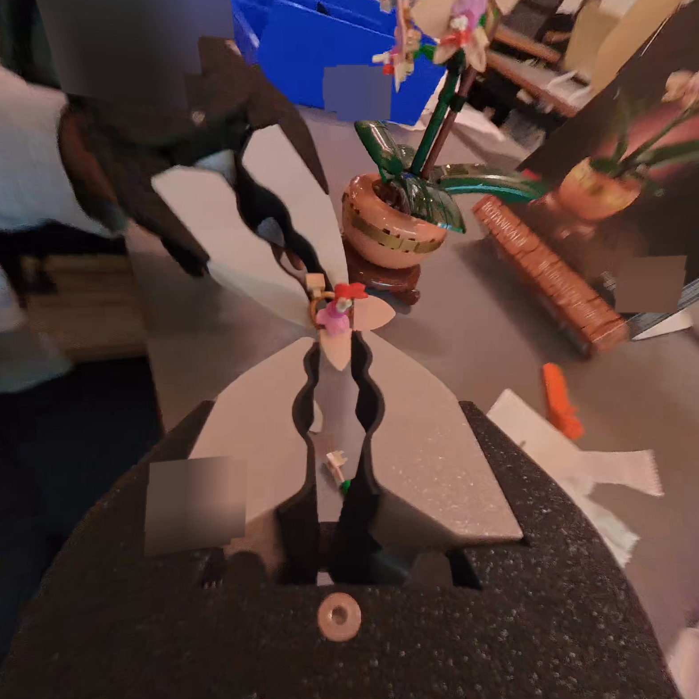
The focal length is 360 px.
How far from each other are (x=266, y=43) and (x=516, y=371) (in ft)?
1.583

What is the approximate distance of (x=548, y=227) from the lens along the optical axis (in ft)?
1.117

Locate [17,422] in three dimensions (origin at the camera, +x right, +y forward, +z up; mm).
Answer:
(-253, 264, -56)

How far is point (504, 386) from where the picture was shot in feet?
0.923

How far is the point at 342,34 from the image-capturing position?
1.570ft

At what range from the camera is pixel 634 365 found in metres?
0.361

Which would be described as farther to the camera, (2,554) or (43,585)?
(2,554)

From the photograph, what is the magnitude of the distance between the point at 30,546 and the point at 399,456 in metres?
0.278

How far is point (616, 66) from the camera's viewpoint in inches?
16.35

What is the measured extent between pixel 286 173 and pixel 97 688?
0.176m

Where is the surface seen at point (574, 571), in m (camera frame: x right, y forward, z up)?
(0.036, 0.057, -0.036)

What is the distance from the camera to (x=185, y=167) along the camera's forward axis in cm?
15.6

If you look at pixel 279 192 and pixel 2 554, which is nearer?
pixel 279 192

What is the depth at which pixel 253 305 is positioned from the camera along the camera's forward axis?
254mm

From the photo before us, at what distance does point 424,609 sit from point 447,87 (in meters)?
0.255

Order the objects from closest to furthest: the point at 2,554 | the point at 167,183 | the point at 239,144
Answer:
the point at 167,183
the point at 239,144
the point at 2,554

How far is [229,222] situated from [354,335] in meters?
0.076

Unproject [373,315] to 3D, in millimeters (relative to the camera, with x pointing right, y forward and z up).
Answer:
(10, 160, 15)

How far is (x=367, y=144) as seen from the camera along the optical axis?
245 mm

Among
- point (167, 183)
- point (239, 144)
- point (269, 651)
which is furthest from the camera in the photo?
point (239, 144)

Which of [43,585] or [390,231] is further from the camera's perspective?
[390,231]

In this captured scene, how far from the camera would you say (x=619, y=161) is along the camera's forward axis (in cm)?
31.7

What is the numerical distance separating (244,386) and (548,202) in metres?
0.358
